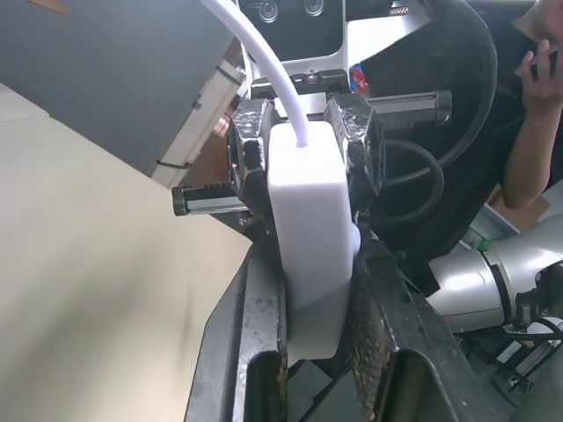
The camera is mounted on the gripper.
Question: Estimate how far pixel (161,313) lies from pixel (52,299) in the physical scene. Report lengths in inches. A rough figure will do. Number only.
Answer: 4

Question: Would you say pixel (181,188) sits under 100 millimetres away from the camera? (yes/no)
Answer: No

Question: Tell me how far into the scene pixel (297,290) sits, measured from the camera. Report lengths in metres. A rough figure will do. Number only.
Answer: 0.07

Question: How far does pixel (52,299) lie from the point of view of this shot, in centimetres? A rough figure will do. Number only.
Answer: 27

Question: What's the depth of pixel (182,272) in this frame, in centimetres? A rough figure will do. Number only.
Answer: 41

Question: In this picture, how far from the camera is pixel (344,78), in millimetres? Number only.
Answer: 133

